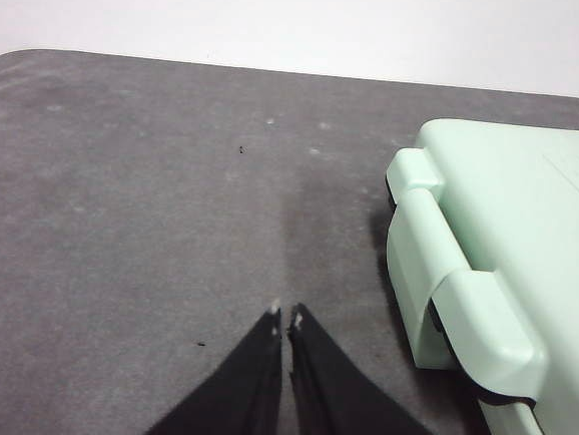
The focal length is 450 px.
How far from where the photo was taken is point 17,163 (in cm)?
39.2

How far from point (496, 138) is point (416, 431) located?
290 mm

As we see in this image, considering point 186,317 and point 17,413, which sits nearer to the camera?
point 17,413

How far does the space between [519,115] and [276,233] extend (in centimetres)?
45.0

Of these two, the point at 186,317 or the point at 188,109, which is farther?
the point at 188,109

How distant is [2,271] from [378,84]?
0.556 m

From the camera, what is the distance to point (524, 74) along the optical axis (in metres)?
0.709

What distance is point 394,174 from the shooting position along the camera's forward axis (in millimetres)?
303

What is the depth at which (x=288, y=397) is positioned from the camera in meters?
0.236

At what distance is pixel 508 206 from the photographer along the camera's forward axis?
0.790ft

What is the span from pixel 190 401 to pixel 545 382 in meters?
0.147

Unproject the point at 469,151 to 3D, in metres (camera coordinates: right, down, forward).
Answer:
(0.116, -0.042, 0.294)

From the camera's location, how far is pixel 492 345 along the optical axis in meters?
0.175

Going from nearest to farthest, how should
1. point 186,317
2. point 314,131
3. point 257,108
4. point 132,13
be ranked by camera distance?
1. point 186,317
2. point 314,131
3. point 257,108
4. point 132,13

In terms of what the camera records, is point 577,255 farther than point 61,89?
No

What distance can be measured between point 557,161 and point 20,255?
1.159 ft

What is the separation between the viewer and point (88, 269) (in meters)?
0.296

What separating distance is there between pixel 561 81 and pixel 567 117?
119mm

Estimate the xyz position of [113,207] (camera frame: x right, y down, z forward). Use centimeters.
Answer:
(-13.6, -0.7, 35.3)

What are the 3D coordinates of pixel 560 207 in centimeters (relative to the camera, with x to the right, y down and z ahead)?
(14.4, -0.5, 24.4)

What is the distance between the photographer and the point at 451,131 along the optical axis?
1.044 feet

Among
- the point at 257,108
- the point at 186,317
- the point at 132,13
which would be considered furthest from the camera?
the point at 132,13

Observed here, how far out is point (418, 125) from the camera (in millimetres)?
557
